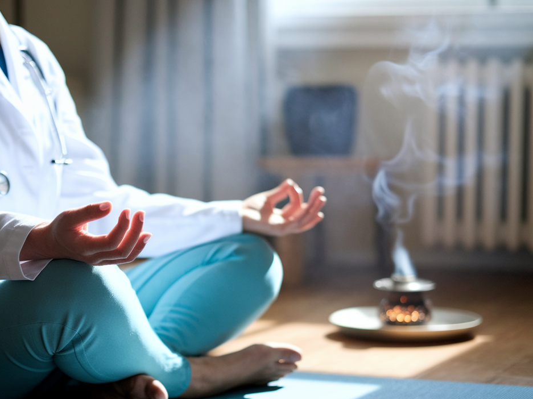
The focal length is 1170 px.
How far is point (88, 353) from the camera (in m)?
1.56
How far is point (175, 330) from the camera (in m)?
1.81
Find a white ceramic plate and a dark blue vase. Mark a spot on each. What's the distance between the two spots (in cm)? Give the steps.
White ceramic plate: pixel (404, 332), depth ≈ 218.3 cm
Dark blue vase: pixel (320, 119), depth ≈ 326.0 cm
Offset in the image plane ≈ 49.7 cm
Depth offset = 326.0 - 218.3 = 107.7 cm
Straight-line distance = sqrt(offset in the image plane^2 + depth offset^2) = sqrt(49.7^2 + 107.7^2) = 118.6 cm
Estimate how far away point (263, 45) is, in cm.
331.9
